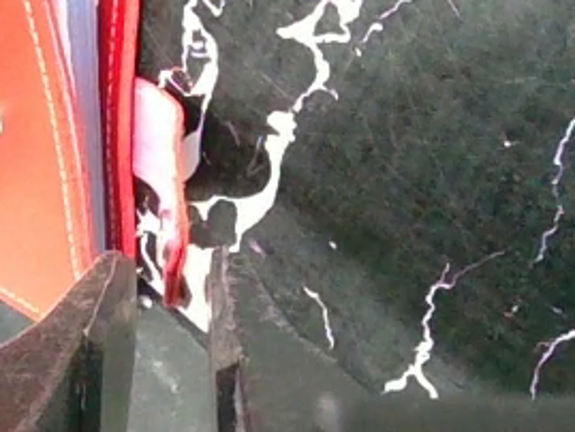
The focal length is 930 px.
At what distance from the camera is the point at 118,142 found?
0.184 meters

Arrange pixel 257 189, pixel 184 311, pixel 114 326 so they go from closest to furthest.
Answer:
pixel 114 326
pixel 257 189
pixel 184 311

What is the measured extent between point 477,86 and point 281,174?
4.4 cm

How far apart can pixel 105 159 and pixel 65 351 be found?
0.092 metres

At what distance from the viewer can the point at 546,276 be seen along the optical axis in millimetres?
151

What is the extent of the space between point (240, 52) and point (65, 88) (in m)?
0.033

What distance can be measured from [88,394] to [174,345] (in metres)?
0.111

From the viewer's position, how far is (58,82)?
0.548 feet

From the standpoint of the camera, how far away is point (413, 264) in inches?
6.50

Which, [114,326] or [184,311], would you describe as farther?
[184,311]

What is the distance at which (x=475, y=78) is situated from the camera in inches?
5.73

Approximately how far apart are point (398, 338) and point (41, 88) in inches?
3.17

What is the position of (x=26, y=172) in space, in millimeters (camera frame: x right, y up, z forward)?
(-53, 9, 185)

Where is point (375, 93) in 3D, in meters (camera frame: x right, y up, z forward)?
(0.014, 0.021, 0.157)

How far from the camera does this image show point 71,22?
0.166m

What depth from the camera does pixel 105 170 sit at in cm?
18.7

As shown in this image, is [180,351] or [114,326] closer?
[114,326]

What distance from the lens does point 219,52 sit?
173mm

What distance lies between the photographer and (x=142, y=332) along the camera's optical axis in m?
0.220

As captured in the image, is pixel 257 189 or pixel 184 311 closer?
pixel 257 189

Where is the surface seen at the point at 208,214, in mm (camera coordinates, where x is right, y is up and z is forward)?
(-17, 0, 190)

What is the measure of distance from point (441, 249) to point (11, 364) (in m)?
0.086

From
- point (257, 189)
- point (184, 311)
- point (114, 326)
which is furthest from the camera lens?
point (184, 311)
